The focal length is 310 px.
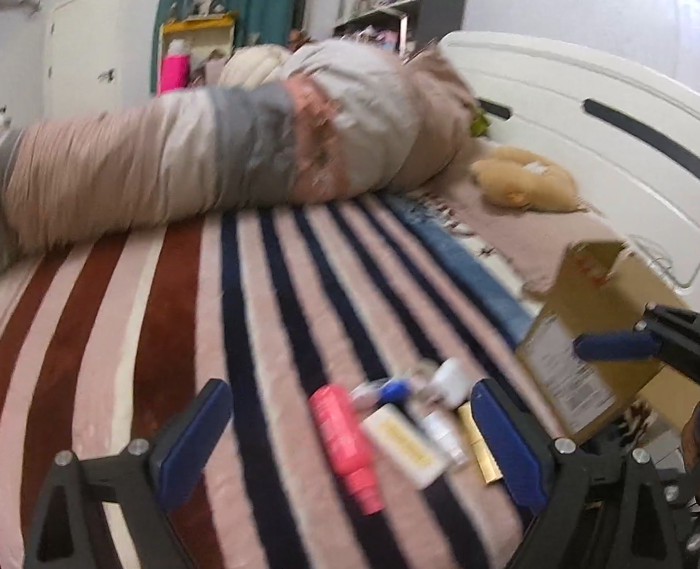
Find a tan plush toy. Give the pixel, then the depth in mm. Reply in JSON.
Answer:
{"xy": [525, 180], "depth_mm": 538}

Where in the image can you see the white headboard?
(606, 119)

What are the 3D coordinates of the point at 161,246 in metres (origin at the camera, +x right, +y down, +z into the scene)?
(-0.320, -0.067, 0.452)

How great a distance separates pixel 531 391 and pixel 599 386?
10.2 cm

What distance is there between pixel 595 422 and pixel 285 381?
0.329 m

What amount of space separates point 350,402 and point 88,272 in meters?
0.454

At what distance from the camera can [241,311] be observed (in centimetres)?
36.4

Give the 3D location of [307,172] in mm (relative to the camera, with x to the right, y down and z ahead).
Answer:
(-82, -215, 562)

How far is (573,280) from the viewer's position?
247 mm

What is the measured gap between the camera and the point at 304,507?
7.72 inches

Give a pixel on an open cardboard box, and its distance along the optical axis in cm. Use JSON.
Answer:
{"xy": [590, 307], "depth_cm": 22.9}

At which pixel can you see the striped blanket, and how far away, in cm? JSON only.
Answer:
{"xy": [263, 306], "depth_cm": 37.8}

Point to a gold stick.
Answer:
[477, 445]

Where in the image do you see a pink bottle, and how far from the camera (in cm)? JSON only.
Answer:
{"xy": [346, 445], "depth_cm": 22.6}

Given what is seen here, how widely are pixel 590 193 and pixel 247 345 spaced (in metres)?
0.936

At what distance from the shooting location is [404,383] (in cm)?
28.3

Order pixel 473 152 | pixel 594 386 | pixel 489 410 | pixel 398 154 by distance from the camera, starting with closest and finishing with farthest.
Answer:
1. pixel 489 410
2. pixel 594 386
3. pixel 398 154
4. pixel 473 152

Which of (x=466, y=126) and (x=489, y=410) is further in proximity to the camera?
(x=466, y=126)

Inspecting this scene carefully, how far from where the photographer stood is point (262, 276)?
0.427 metres

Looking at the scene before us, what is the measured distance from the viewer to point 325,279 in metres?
0.437

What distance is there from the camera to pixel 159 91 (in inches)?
68.41

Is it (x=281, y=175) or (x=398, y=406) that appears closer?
(x=398, y=406)

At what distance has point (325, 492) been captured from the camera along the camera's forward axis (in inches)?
8.26
